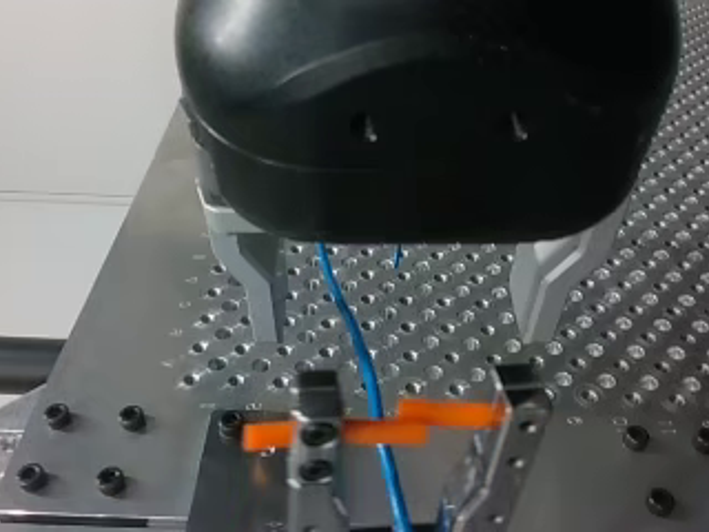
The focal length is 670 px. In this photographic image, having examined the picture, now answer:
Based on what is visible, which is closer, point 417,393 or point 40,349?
point 417,393

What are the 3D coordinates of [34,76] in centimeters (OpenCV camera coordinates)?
(-66.2, -39.1, 140.0)

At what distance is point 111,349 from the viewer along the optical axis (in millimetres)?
313

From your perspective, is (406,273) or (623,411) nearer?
(623,411)

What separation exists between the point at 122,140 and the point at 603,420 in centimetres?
140.4

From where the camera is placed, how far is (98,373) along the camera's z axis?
30.1 centimetres

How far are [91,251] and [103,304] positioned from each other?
4.059 ft

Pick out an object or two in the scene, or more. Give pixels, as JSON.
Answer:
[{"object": "orange clip", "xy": [371, 426]}, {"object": "blue cable", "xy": [360, 342]}]

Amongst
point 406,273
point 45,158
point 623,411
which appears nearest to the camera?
point 623,411

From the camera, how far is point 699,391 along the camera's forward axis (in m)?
0.31

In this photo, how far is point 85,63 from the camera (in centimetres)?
138.1

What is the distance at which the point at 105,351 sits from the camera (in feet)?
1.02

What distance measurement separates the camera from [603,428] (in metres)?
0.29

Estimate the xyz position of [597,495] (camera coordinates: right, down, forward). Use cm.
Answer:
(9.5, 9.0, 26.5)

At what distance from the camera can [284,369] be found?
309 millimetres

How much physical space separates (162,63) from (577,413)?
128.1 cm

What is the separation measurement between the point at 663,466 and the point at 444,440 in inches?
3.54

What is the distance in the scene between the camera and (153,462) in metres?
0.27
